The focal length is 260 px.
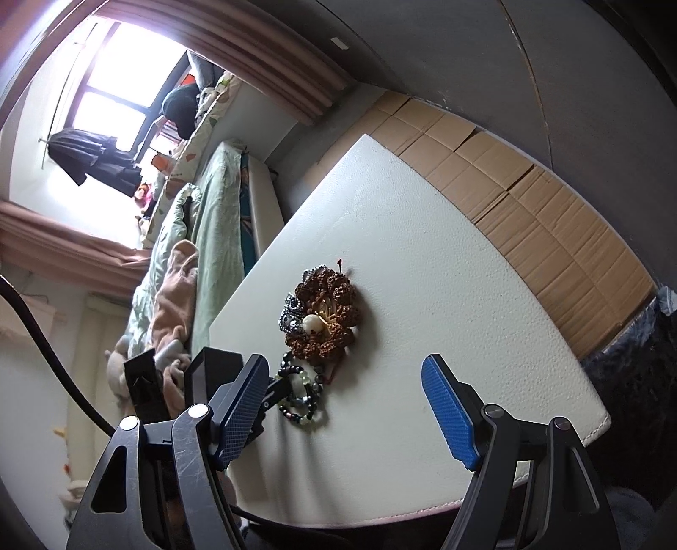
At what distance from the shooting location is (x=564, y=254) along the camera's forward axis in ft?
1.379

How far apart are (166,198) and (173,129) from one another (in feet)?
2.779

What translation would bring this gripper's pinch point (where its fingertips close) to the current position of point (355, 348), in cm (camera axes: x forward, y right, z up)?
(8.1, 1.0, -1.1)

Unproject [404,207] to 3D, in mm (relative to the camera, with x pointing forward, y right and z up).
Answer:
(209, 53, 71)

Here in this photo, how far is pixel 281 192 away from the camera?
56.65 inches

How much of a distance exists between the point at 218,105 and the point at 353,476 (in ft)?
5.951

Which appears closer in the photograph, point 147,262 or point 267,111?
point 267,111

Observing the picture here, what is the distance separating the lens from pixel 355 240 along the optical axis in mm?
244

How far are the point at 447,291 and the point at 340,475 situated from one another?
0.556ft

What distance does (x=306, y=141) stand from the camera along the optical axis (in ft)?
4.774

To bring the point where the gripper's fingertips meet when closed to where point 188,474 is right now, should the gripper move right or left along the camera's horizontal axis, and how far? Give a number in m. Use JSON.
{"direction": "left", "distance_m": 0.040}

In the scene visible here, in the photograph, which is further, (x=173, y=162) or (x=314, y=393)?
(x=173, y=162)

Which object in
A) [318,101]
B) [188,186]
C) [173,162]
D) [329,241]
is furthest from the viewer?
[173,162]

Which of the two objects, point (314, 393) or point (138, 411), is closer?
point (138, 411)

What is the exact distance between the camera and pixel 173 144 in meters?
1.785

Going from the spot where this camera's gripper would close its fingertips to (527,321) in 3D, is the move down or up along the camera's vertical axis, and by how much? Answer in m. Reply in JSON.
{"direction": "up", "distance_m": 0.019}

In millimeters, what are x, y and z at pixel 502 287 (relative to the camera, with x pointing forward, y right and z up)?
(137, 97, 3)

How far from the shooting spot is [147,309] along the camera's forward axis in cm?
99.8

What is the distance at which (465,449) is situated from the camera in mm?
65

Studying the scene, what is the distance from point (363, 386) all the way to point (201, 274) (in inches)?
23.28

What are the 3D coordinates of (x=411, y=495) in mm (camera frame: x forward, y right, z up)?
(133, 47, -139)

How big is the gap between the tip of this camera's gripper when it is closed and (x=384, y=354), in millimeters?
67

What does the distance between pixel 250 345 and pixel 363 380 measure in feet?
0.642

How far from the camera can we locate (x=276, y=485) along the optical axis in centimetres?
22.4

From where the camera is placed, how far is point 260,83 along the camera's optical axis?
1054 mm

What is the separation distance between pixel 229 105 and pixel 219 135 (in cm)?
21.8

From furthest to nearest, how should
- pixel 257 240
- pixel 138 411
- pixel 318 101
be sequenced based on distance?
pixel 318 101 > pixel 257 240 > pixel 138 411
